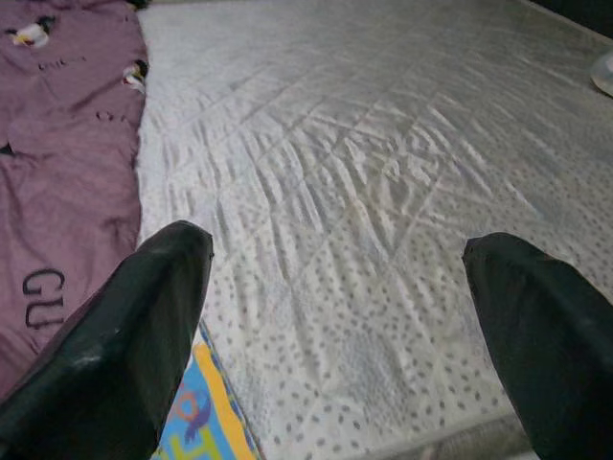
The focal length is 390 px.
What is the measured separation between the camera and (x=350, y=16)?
1.191m

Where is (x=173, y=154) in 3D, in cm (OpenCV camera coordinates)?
(-23.2, -12.5, 67.7)

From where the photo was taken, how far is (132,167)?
2.078 feet

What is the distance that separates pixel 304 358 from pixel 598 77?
96.3 cm

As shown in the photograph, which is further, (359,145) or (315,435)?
(359,145)

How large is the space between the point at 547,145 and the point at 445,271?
0.415 meters

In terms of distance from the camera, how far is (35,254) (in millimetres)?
489

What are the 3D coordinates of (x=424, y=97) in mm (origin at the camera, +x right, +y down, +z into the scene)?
(259, -284, 854)

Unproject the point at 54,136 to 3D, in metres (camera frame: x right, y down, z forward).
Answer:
(-0.423, -0.151, 0.650)

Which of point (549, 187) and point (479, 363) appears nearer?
point (479, 363)

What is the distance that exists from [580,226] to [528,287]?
0.640 metres

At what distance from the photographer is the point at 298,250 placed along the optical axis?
540 mm

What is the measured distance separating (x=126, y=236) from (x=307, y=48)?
0.724 metres

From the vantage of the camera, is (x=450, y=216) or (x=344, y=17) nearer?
(x=450, y=216)

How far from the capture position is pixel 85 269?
0.471m

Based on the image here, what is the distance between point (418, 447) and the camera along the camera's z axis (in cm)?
37.7

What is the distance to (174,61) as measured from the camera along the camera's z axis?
3.037 feet

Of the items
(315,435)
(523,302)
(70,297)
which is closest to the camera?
(523,302)

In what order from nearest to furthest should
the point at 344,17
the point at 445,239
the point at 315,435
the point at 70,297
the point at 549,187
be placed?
the point at 315,435 → the point at 70,297 → the point at 445,239 → the point at 549,187 → the point at 344,17

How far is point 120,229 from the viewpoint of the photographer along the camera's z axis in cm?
52.1

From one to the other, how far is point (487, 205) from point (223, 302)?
0.431m

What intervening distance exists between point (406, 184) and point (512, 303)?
1.916 ft

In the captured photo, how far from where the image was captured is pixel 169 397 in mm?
78
